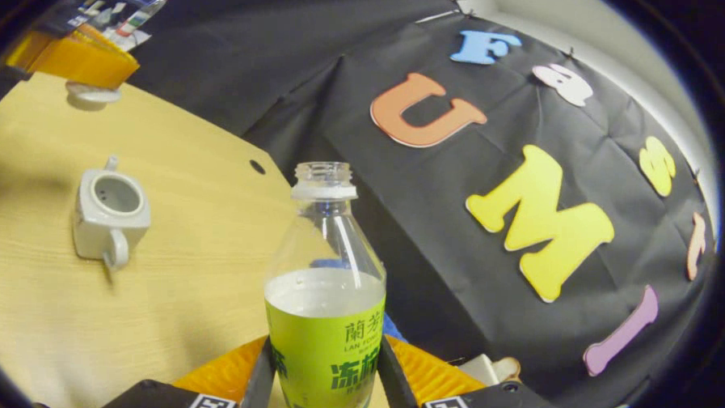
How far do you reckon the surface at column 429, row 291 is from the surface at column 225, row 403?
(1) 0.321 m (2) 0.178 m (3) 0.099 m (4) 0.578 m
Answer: 4
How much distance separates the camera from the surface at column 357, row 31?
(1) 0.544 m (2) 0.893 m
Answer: 2
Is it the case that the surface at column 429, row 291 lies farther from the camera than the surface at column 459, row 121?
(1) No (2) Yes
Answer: 1
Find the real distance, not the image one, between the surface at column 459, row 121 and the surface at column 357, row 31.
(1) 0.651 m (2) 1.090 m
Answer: 1
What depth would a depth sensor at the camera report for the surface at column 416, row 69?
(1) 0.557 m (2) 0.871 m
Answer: 2
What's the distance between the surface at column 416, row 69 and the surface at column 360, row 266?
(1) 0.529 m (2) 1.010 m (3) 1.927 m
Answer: 2
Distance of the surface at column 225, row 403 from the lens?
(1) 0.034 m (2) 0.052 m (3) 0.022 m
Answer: 2
